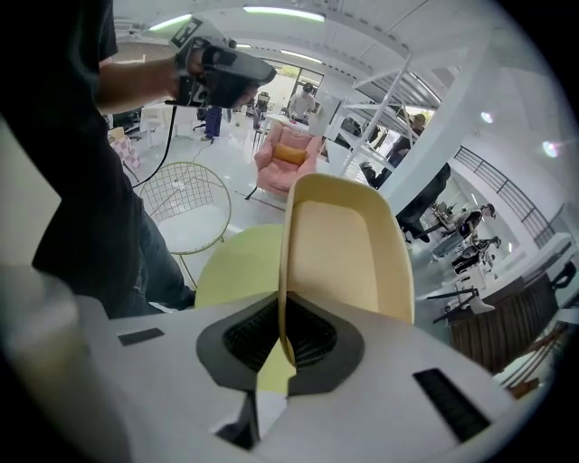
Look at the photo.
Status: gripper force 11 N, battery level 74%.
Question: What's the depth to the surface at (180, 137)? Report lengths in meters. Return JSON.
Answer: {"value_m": 2.19}

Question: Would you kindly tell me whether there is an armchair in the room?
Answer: Yes, there is an armchair in the room.

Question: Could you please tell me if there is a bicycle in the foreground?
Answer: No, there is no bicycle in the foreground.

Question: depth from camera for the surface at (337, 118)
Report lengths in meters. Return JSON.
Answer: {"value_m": 4.32}

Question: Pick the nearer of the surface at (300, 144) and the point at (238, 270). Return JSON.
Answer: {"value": "point at (238, 270)"}

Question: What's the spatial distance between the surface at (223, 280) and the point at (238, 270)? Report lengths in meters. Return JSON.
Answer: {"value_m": 0.06}

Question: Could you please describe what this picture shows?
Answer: A wide-angle view from a gripper shows a cream-colored tray held up in a bright white room, with a person standing close by on the left, a pink armchair, a wire chair and several people in the background.

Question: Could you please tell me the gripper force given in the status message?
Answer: It is 11 N.

